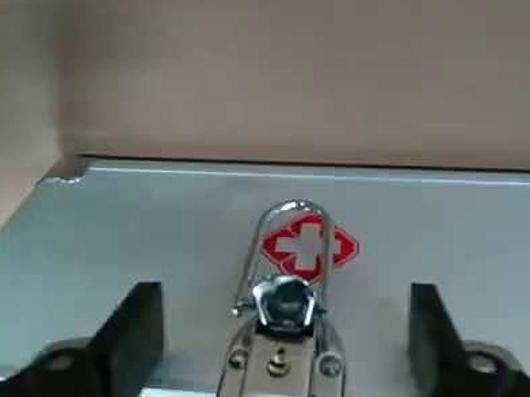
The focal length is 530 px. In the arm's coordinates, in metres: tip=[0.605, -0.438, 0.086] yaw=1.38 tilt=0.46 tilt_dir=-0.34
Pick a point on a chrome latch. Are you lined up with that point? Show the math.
Chrome latch: pixel (283, 367)
Going straight down, the gripper lands at: (287, 301)
Gap right in the image ≈ 0.002 m
Gap up in the image ≈ 0.001 m
Image right, in the arm's axes = (cos(yaw), sin(yaw)) = (cos(1.38), sin(1.38)) = (0.190, 0.982)
Image up, in the arm's axes = (-sin(yaw), cos(yaw)) = (-0.982, 0.190)
Move = gap right × image right + gap up × image up = 0.002 × (0.190, 0.982) + 0.001 × (-0.982, 0.190) = (-0.001, 0.002) m
New position = tip + move = (0.605, -0.438) + (-0.001, 0.002) = (0.604, -0.436) m
Distance to move = √((-0.001)² + 0.002²) = 0.002 m
Lined up (within 0.02 m)? 0.002 < 0.02, so yes
